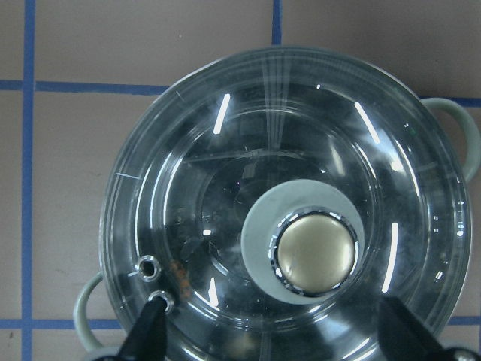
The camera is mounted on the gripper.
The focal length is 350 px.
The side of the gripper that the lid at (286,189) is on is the right.
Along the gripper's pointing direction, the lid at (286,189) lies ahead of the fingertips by 2.1 cm.
